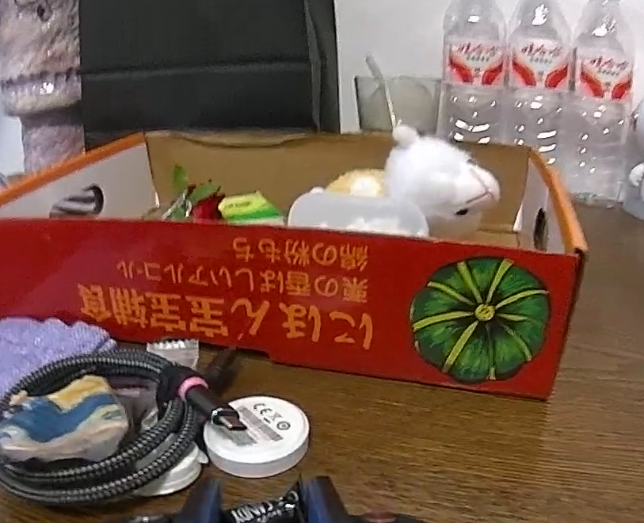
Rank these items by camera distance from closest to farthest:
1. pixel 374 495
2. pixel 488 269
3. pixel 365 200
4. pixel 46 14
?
pixel 374 495
pixel 488 269
pixel 365 200
pixel 46 14

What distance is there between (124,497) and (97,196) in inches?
11.81

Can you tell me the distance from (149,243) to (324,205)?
0.084m

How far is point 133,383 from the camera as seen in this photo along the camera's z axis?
0.237 m

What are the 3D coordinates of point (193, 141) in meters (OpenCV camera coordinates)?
(-0.107, -0.104, 0.488)

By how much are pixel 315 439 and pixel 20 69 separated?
57.3 centimetres

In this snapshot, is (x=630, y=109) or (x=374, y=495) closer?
(x=374, y=495)

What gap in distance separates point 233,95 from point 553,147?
31.1 centimetres

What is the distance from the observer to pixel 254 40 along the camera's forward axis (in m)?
0.519

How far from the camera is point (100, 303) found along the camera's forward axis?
0.947 ft

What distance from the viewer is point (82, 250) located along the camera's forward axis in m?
0.277

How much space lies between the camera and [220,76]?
1.772ft

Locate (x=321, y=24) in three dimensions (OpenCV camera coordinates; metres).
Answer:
(0.003, -0.228, 0.534)

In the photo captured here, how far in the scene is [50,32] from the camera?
579 mm

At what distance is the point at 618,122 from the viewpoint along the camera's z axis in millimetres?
505

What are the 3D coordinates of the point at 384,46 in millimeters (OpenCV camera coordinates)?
(70, -231, 601)

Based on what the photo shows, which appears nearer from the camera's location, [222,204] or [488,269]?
[488,269]

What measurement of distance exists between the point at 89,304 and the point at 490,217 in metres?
0.302

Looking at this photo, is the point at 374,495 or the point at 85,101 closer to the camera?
the point at 374,495

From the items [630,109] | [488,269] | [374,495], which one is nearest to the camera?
[374,495]

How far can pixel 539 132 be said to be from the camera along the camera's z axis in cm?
53.8

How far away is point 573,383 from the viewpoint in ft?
0.854

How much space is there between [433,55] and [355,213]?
38.4 cm
